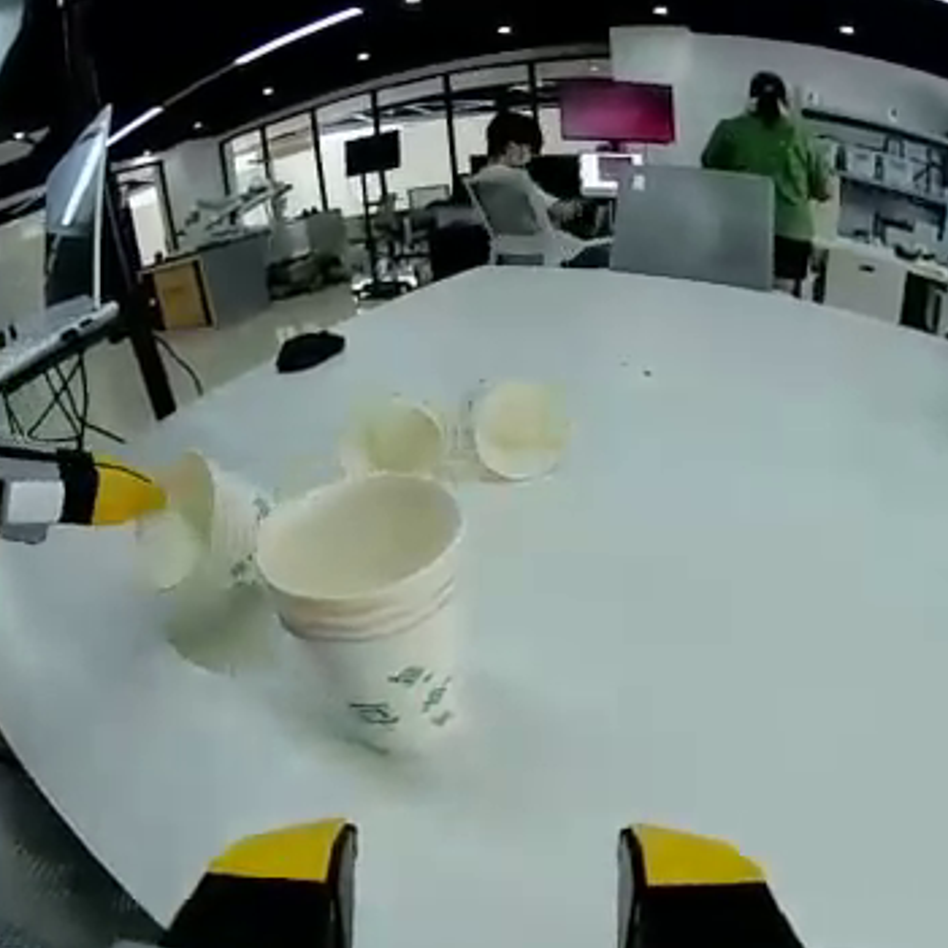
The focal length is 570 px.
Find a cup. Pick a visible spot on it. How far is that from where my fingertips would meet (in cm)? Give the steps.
Where the fingertips would meet: at (531, 782), depth ≈ 12.8 cm
Cup: at (356, 556), depth ≈ 21.8 cm
Ahead = object depth − fingertip depth = 21.8 − 12.8 = 9.0 cm
Right of the fingertips ≈ -6.1 cm
Down from the fingertips ≈ -5.3 cm
Straight-line distance = √(ahead² + right² + down²) = √(9.0² + (-6.1)² + (-5.3)²) = 12.1 cm
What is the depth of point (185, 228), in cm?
422.5
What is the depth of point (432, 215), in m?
4.213
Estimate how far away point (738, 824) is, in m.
0.195
